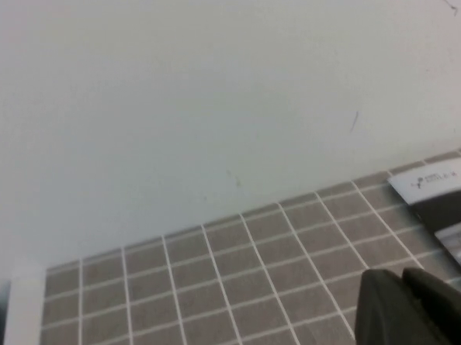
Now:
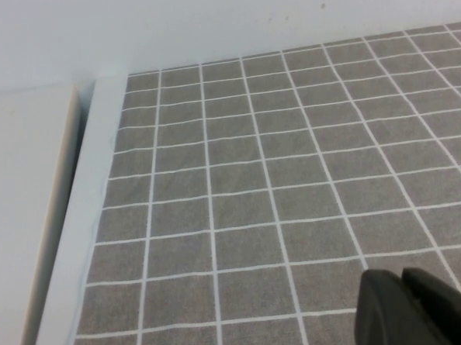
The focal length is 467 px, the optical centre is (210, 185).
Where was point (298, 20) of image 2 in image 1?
[210, 210]
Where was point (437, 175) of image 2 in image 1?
out of view
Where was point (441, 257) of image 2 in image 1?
out of view
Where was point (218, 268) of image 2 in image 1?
out of view
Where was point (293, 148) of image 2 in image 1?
out of view
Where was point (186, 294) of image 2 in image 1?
out of view
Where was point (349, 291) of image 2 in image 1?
out of view
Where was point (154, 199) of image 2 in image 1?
out of view
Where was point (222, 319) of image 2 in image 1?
out of view
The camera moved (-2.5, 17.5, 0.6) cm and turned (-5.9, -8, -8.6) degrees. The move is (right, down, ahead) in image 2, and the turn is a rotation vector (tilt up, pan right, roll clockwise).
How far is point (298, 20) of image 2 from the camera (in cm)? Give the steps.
Match in image 1: (210, 210)
Lens distortion: small
Corrected for the turn = (210, 210) rotated by (5.9, 8, 8.6) degrees = (275, 167)
Disparity in y = 167 - 20 = 147 px
Pixels from centre = 167 - 185 = -18 px
Depth = (focal length * move down - pixels from centre * move ahead) / disparity = (467 * 17.5 - (-18) * 0.6) / 147 = (8172.5 - (-10.8)) / 147 = 8183.3 / 147 = 55.7 cm
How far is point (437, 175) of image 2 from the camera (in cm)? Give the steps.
Match in image 1: out of view, so can't triangulate
Estimated depth ~ 38.5 cm
